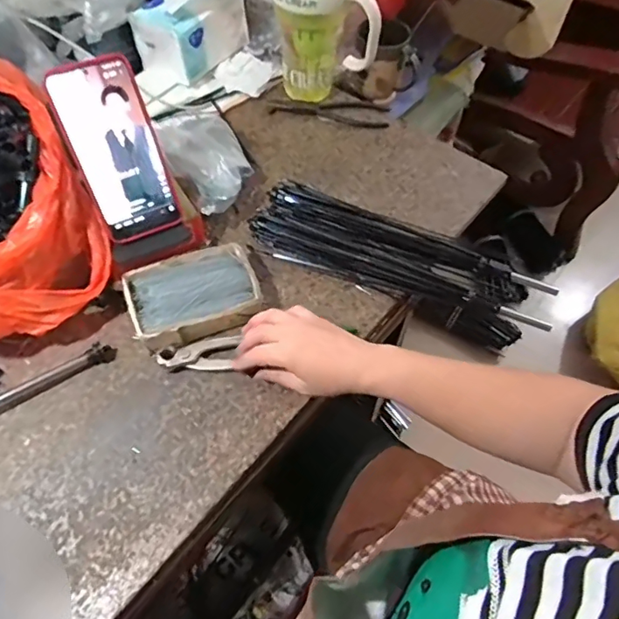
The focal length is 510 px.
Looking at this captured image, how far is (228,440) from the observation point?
477mm

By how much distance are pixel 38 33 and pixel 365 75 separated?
46.8 centimetres

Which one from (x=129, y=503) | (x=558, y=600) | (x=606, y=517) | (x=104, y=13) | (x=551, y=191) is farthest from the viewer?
(x=551, y=191)

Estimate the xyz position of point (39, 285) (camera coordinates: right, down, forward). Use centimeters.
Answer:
(-25.2, -2.2, 47.6)

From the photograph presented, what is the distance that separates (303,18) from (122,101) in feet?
1.001

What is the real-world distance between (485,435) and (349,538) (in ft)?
0.797

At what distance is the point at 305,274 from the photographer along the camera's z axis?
0.583m

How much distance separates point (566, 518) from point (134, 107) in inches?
18.70

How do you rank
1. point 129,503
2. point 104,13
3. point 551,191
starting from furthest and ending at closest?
point 551,191
point 104,13
point 129,503

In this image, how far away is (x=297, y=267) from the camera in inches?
23.03

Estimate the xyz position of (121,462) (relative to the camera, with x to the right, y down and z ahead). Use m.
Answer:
(-0.172, 0.140, 0.464)

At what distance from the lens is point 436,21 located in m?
0.978

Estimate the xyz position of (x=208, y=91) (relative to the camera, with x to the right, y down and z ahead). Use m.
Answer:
(-0.146, -0.316, 0.736)

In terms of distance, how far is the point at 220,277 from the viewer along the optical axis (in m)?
0.543

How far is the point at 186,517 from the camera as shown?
44.1cm

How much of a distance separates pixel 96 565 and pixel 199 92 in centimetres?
61.2

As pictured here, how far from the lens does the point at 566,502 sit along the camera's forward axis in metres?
0.298

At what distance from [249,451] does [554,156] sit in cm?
136.0

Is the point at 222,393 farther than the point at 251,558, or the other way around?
the point at 251,558

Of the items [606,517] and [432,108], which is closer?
[606,517]

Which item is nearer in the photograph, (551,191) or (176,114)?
(176,114)

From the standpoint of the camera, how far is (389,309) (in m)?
0.574

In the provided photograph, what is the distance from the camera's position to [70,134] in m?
0.464
